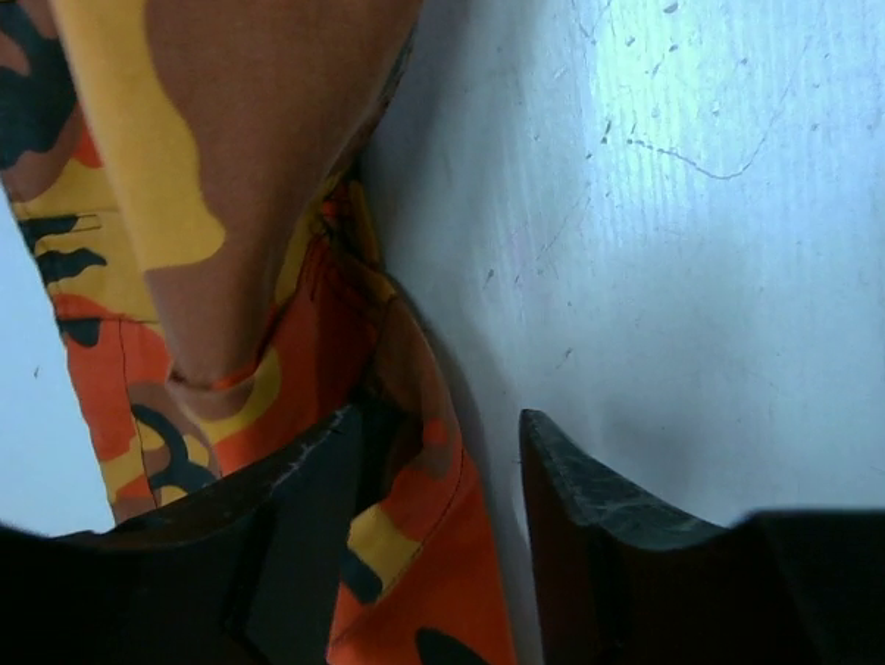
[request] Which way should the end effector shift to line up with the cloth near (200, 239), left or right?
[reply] left
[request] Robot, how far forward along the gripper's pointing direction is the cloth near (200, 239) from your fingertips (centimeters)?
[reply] 3.8 cm
